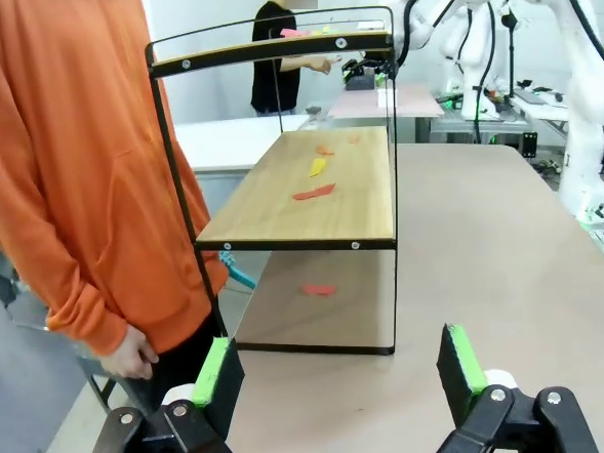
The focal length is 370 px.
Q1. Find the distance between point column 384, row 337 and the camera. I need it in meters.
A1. 0.437 meters

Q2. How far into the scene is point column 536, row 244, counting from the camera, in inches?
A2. 21.8 inches

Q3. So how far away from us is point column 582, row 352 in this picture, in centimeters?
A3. 34.7 centimeters

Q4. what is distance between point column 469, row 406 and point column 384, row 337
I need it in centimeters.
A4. 35.5 centimeters

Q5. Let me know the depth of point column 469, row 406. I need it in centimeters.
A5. 9.5 centimeters

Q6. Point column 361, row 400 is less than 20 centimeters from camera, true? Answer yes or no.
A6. no

